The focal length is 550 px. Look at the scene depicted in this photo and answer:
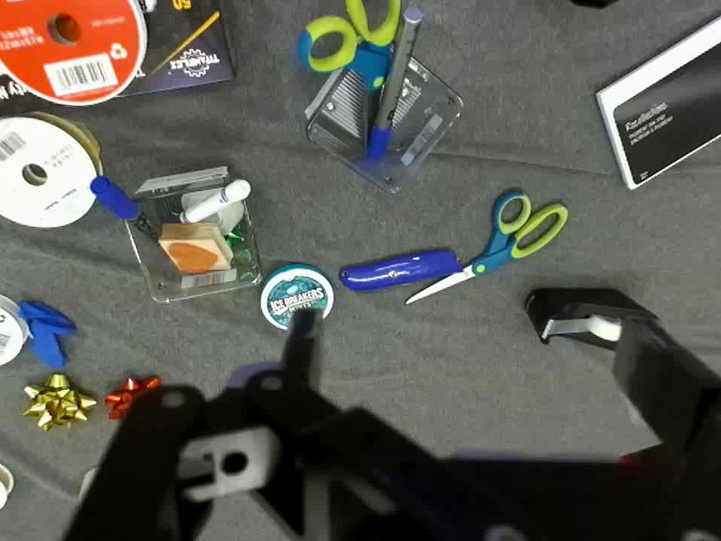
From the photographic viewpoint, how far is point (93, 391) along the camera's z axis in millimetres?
626

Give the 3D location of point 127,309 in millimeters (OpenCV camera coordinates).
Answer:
(-244, 41, 584)

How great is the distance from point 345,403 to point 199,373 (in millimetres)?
187

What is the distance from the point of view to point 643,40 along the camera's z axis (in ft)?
1.792

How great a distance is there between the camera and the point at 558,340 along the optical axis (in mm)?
725

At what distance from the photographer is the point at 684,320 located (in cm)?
75.2

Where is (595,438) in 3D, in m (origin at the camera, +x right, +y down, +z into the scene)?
(0.365, 0.260, 0.845)

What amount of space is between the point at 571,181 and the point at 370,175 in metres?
0.232

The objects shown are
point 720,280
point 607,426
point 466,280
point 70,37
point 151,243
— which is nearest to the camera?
point 70,37

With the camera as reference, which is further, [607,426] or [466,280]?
[607,426]

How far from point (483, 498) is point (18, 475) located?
0.754 m

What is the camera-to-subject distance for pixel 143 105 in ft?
1.601

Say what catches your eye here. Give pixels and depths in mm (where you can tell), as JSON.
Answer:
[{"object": "orange-marked wooden block", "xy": [195, 248], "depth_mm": 495}, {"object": "clear plastic pen holder", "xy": [247, 257]}]

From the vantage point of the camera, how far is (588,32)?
0.532 metres

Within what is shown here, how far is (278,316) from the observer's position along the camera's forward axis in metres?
0.605

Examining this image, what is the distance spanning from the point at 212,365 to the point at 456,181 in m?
0.346

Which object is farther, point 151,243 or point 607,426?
point 607,426

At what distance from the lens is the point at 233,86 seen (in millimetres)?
494
